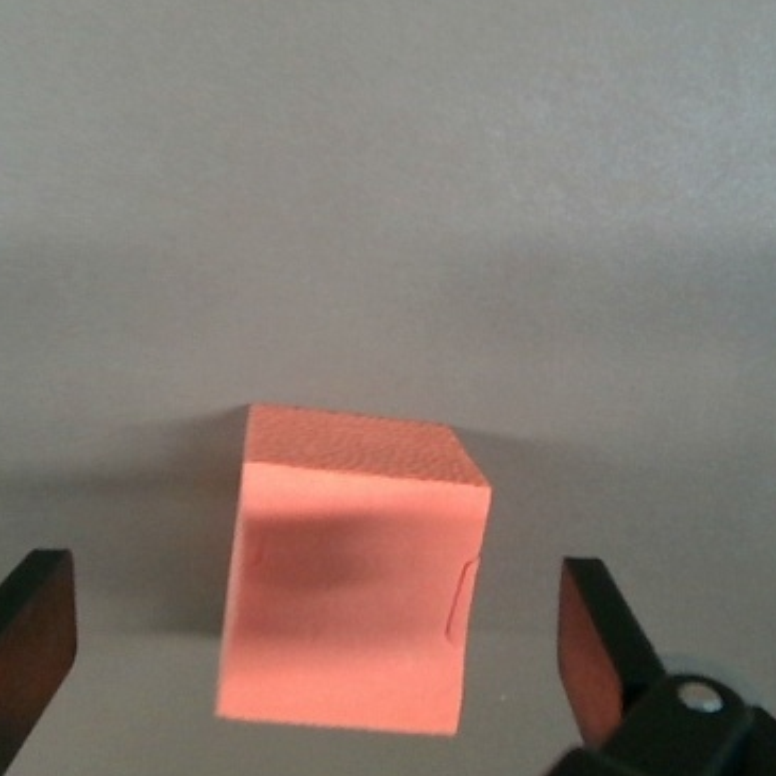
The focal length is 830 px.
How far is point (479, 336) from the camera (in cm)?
24.6
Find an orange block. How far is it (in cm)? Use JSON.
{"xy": [360, 521], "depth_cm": 18.7}
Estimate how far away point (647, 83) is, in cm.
24.3
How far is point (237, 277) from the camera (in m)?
0.238
